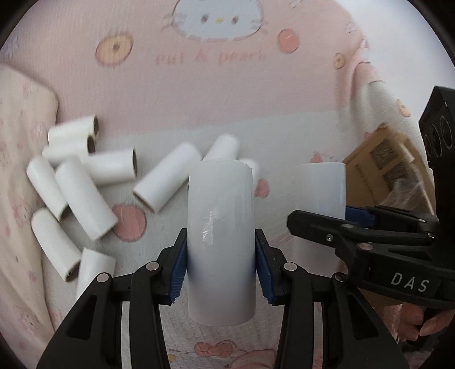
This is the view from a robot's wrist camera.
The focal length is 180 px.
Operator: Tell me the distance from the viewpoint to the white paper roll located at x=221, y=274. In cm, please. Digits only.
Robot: 8.8
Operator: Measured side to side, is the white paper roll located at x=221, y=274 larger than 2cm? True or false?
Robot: True.
